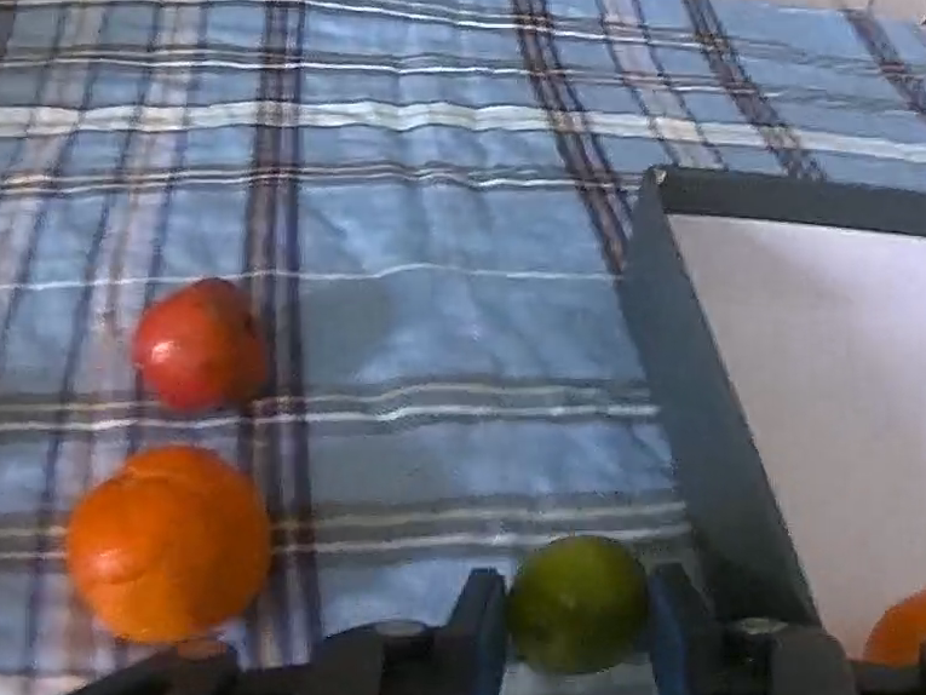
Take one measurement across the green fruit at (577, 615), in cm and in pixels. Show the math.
Physical size ≈ 2.4 cm
Opposite edges: (577, 535), (577, 675)
Apparent size = 675 − 535 = 140 px
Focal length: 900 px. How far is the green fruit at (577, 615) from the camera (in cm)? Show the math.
Distance = focal length × physical size ÷ apparent size = 900 × 2.4 ÷ 140 = 15.4 cm
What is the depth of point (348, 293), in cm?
23.7
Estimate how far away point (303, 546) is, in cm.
17.9
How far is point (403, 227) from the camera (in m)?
0.262
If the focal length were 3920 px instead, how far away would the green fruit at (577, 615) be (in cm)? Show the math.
Distance = focal length × physical size ÷ apparent size = 3920 × 2.4 ÷ 140 = 67.2 cm
